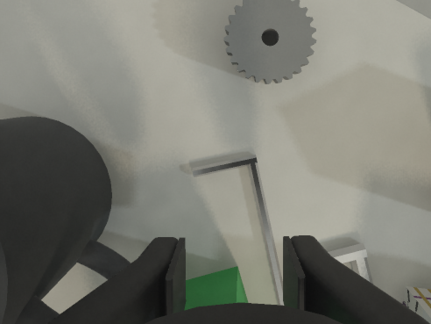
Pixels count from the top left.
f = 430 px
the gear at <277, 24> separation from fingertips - 9cm.
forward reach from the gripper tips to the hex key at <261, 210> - 4cm.
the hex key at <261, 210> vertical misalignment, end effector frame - Up: 1cm.
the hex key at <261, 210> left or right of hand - Right.
